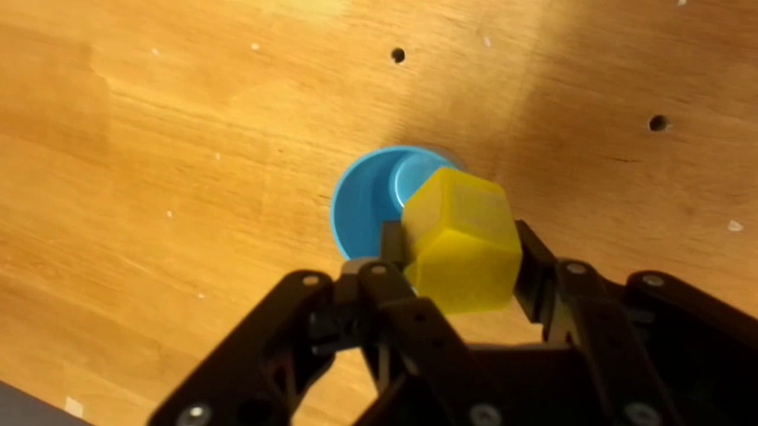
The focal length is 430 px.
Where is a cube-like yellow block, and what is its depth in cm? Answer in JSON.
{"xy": [462, 234], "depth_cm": 13.6}
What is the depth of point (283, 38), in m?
0.29
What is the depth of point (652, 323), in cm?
11.4
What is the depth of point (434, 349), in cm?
8.5
